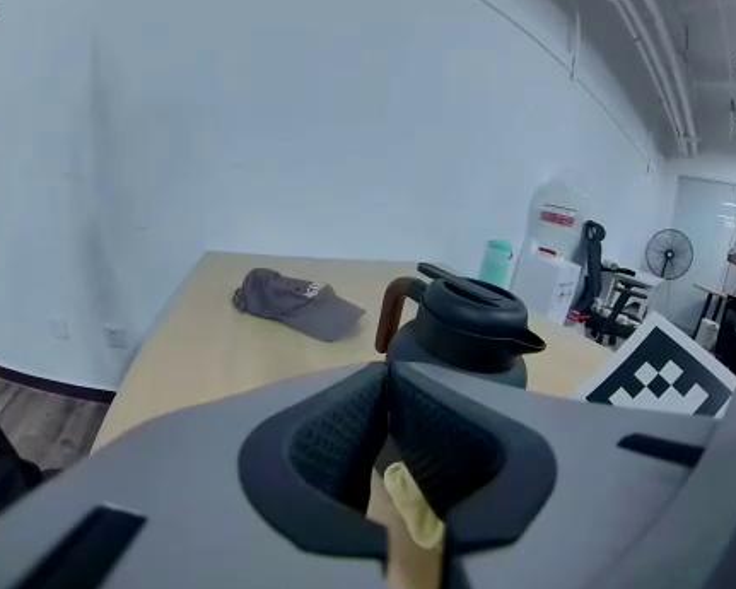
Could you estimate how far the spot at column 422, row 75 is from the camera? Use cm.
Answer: 86 cm.
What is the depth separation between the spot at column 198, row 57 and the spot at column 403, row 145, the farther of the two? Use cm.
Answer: 39 cm.
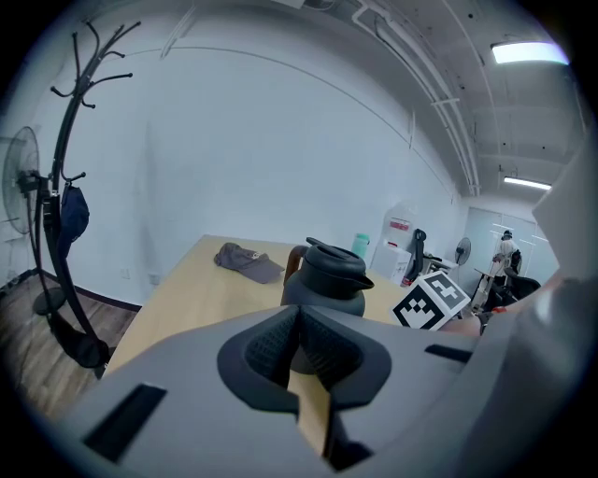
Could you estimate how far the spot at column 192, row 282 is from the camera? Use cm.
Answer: 39 cm.
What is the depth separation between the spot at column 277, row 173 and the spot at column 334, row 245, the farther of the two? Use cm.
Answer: 34 cm.
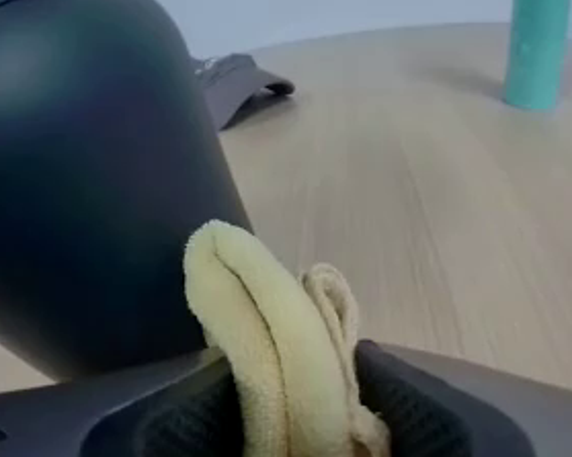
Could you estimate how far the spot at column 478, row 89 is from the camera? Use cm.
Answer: 34 cm.
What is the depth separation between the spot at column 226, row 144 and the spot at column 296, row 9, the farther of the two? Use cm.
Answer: 37 cm.
